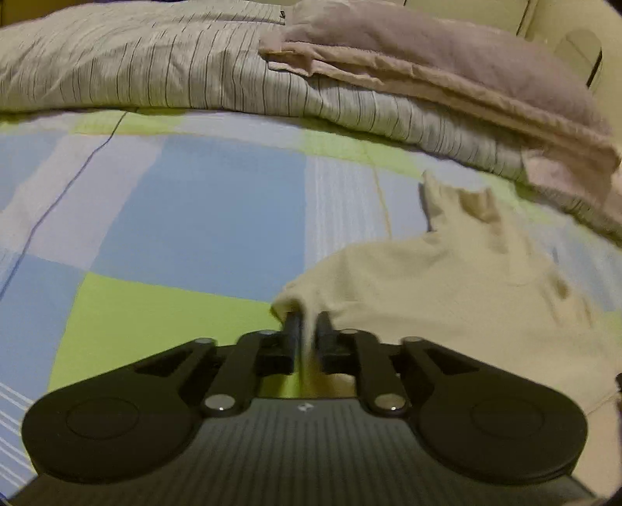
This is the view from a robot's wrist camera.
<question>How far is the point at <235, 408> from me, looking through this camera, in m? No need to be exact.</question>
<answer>0.06 m.</answer>
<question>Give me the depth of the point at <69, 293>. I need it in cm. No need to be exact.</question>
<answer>14 cm.</answer>
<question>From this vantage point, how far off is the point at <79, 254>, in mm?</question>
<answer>159 mm.</answer>
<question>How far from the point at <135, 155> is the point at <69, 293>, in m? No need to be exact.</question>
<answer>0.15 m.</answer>
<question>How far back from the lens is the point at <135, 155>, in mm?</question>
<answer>235 mm.</answer>
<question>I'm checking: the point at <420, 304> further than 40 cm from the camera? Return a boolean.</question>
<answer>False</answer>
